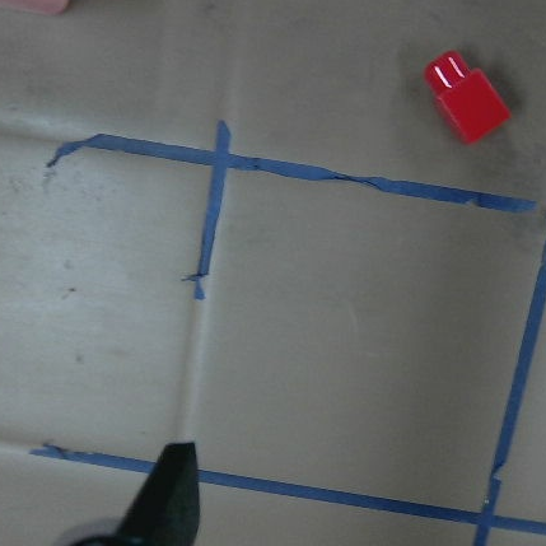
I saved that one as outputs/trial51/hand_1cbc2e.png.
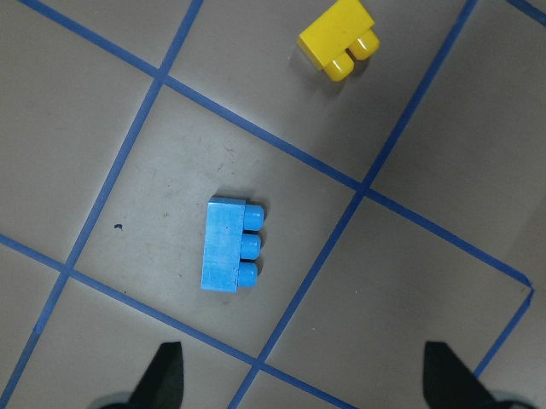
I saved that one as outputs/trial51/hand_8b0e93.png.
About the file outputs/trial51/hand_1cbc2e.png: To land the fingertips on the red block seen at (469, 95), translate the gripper 74mm to the right, 124mm up and 227mm forward.
